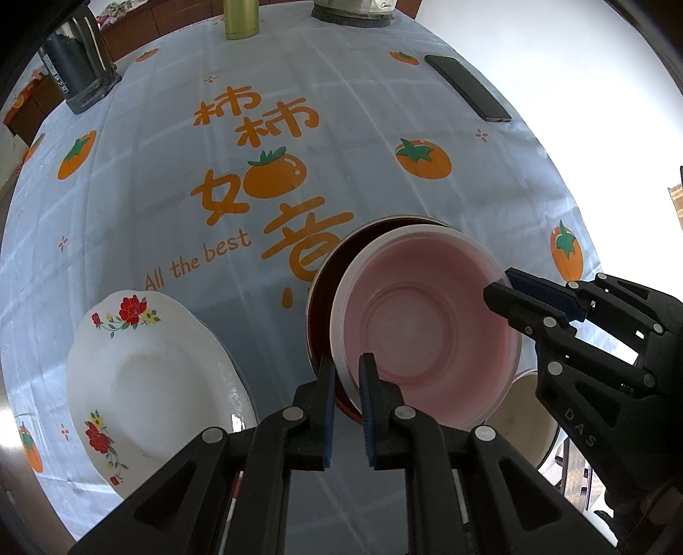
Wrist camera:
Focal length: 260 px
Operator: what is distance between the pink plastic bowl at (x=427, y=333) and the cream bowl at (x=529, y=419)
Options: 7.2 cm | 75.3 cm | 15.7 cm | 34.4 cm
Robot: 15.7 cm
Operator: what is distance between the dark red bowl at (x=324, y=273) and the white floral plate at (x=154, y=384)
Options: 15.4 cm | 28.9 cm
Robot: 15.4 cm
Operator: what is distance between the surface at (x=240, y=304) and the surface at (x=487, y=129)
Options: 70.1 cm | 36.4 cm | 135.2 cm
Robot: 36.4 cm
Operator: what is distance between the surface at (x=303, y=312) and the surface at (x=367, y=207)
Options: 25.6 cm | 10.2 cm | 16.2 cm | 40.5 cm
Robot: 10.2 cm
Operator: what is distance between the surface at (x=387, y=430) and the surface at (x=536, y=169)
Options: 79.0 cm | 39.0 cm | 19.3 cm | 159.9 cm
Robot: 39.0 cm
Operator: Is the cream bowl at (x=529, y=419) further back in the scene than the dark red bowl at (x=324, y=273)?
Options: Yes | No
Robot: Yes
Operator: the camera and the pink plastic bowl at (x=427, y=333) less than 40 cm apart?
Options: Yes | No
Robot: Yes
